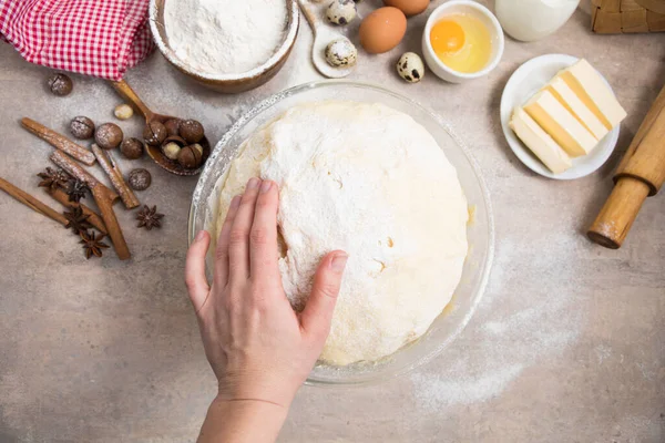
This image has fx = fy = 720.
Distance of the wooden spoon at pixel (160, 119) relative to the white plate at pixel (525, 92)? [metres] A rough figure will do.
0.39 m

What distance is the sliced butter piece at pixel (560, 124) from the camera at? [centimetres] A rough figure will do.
74 cm

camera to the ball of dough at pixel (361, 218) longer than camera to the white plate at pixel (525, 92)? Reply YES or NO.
NO

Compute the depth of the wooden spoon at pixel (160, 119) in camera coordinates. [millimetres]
739 mm

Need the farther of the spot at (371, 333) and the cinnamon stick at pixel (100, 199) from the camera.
The cinnamon stick at pixel (100, 199)

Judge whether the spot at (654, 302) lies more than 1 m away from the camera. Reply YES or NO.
NO

